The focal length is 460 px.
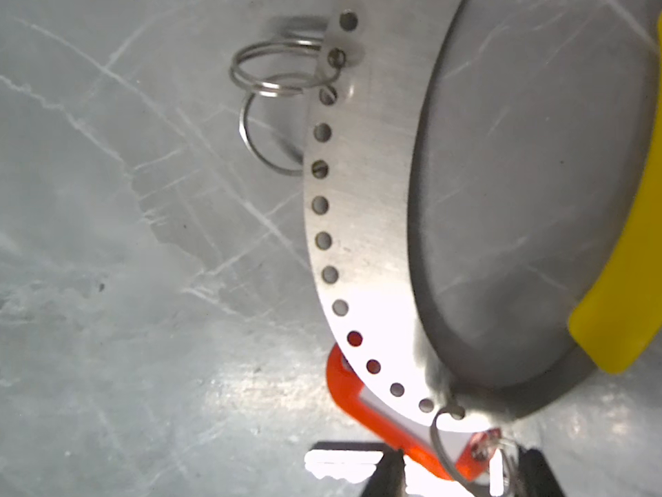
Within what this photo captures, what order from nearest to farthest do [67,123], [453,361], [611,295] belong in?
[611,295], [453,361], [67,123]

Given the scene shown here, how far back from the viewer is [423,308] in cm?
11.9

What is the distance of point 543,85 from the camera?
97 mm

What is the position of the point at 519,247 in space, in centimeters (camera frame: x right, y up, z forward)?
(4.6, 0.0, 10.7)

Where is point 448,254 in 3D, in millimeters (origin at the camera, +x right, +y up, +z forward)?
(30, -1, 114)

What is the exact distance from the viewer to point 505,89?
0.100 metres

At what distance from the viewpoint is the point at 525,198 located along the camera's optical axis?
10.4 centimetres

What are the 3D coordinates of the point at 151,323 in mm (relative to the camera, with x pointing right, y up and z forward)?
(-46, -18, 147)

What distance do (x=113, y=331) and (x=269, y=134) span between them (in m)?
0.070

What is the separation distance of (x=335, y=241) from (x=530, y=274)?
0.161ft

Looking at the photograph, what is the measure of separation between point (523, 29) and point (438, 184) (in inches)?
1.54

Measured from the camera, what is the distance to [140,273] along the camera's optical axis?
0.145 metres

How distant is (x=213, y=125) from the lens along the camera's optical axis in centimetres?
12.7

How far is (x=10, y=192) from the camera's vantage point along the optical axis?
0.152 metres

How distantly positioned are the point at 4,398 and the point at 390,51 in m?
0.147

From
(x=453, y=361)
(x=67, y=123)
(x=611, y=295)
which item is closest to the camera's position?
(x=611, y=295)

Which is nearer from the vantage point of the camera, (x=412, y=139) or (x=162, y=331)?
(x=412, y=139)

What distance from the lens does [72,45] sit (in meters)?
0.136

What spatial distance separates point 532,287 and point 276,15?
0.288ft

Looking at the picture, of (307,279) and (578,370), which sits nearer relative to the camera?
(578,370)

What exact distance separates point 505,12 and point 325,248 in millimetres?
69

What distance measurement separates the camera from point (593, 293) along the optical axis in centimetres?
9.9

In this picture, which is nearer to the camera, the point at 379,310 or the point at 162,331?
the point at 379,310
